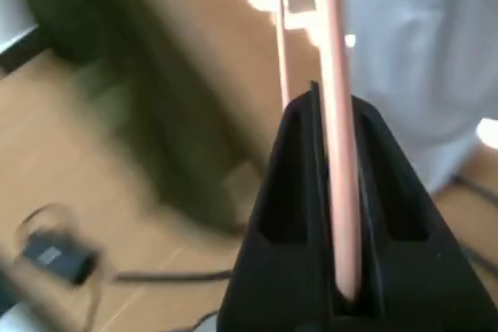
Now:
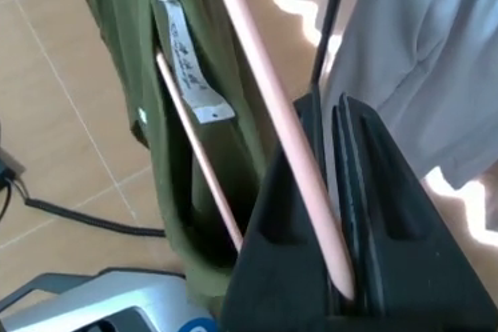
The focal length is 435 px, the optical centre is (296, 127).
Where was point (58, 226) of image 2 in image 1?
[150, 290]
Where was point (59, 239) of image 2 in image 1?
[155, 302]
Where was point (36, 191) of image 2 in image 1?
[122, 263]
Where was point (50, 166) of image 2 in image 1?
[126, 238]
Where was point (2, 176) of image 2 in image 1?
[89, 259]
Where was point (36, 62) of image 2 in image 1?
[87, 148]
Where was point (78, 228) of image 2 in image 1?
[168, 288]
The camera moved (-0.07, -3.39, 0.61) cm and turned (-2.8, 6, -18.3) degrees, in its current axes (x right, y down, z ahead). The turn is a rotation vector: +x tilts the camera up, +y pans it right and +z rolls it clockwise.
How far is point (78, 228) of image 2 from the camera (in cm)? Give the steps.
Same point in image 1: (168, 288)
Lens distortion: small
Corrected for the turn = (168, 288) rotated by (2.8, -6, 18.3) degrees = (77, 214)
Parallax in y = 214 − 228 = -14 px
Pixels from centre = 214 − 127 = 87 px
Depth = (focal length × move down − pixels from centre × move ahead) ÷ parallax = (435 × (-3.39) − 87 × 0.61) ÷ (-14) = (-1474.65 − 53.07) ÷ (-14) = -1527.72 ÷ (-14) = 109.1 cm
